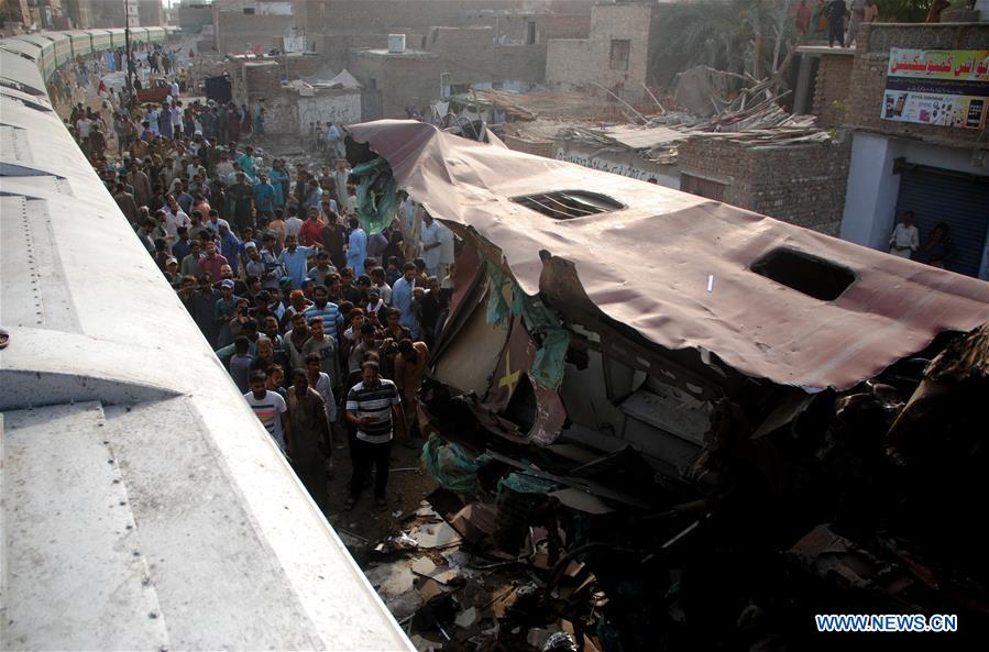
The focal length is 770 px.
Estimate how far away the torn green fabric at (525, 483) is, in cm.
459.0
